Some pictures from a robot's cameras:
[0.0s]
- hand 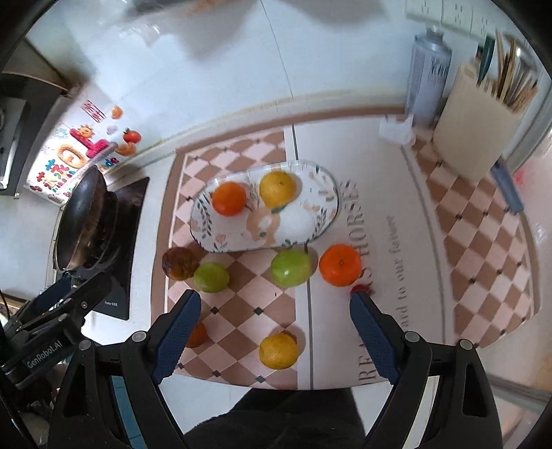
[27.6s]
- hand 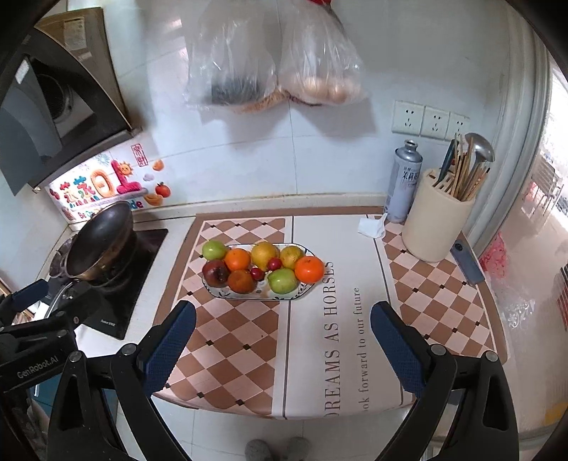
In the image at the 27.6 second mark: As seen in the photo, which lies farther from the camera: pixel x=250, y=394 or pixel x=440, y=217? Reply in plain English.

Between pixel x=250, y=394 and pixel x=440, y=217, the greater distance from the camera belongs to pixel x=440, y=217.

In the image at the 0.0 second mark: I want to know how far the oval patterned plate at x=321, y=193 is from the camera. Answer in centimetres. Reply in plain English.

The distance between the camera and the oval patterned plate at x=321, y=193 comes out to 36.2 cm.

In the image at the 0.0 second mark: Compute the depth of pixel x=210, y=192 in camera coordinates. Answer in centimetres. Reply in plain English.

From where the picture was taken, pixel x=210, y=192 is about 42.0 cm away.

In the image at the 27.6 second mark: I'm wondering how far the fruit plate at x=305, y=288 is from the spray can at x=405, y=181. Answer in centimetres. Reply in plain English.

The segment joining the spray can at x=405, y=181 and the fruit plate at x=305, y=288 has a length of 37.5 cm.

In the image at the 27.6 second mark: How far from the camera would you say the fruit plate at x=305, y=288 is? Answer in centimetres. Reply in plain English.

The distance between the lens and the fruit plate at x=305, y=288 is 46.9 cm.

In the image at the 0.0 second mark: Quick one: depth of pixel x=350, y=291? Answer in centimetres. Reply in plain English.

The distance between the camera and pixel x=350, y=291 comes out to 31.0 cm.

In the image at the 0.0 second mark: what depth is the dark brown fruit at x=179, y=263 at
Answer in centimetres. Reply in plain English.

The distance between the lens and the dark brown fruit at x=179, y=263 is 35.2 cm.

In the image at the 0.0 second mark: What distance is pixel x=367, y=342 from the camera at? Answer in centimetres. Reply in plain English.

Seen from the camera, pixel x=367, y=342 lies at a depth of 8.7 cm.

